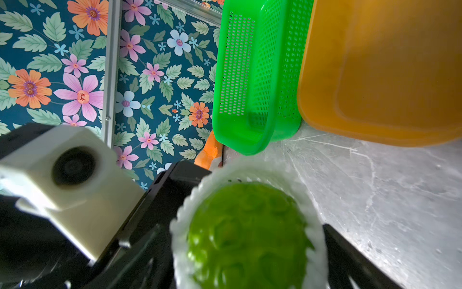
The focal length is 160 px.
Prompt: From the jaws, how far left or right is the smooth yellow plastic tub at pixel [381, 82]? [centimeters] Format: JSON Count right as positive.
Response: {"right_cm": 16.6}

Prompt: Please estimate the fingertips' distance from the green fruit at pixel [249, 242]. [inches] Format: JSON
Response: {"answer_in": 1.3}

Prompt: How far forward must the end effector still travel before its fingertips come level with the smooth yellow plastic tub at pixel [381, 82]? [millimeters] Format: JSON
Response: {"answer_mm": 138}

